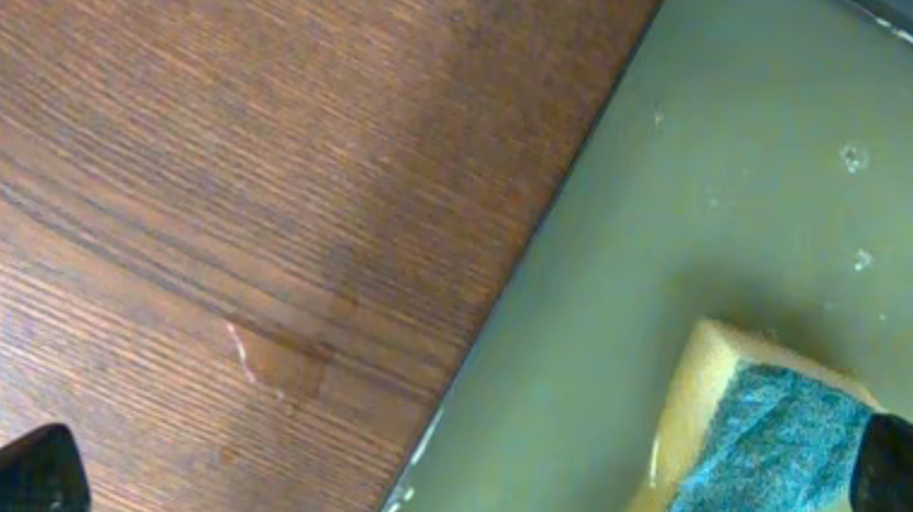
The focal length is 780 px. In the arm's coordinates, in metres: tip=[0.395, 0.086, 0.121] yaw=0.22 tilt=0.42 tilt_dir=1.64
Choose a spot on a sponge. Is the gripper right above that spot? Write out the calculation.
Sponge: pixel (765, 417)
Spot straight below the gripper: (442, 285)
Error right in the picture: about 0.084 m
Error up in the picture: about -0.030 m
Picture right, in the arm's axes = (cos(yaw), sin(yaw)) = (cos(0.22), sin(0.22)) = (0.976, 0.218)
Picture up, in the arm's axes = (-sin(yaw), cos(yaw)) = (-0.218, 0.976)
Move = error right * picture right + error up * picture up = 0.084 * (0.976, 0.218) + (-0.030) * (-0.218, 0.976) = (0.089, -0.011) m
Target = tip + move = (0.395, 0.086) + (0.089, -0.011) = (0.484, 0.075) m
Length of the move = sqrt(0.089^2 + (-0.011)^2) = 0.090 m
Lined up (within 0.02 m)? 0.090 >= 0.02, so no
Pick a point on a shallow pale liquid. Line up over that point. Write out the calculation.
Shallow pale liquid: pixel (818, 198)
Spot straight below the gripper: (442, 285)
Error right in the picture: about 0.110 m
Error up in the picture: about 0.027 m
Picture right, in the arm's axes = (cos(yaw), sin(yaw)) = (cos(0.22), sin(0.22)) = (0.976, 0.218)
Picture up, in the arm's axes = (-sin(yaw), cos(yaw)) = (-0.218, 0.976)
Move = error right * picture right + error up * picture up = 0.110 * (0.976, 0.218) + 0.027 * (-0.218, 0.976) = (0.101, 0.050) m
Target = tip + move = (0.395, 0.086) + (0.101, 0.050) = (0.496, 0.136) m
Length of the move = sqrt(0.101^2 + 0.050^2) = 0.113 m
Lined up already (within 0.02 m)? 0.113 >= 0.02, so no
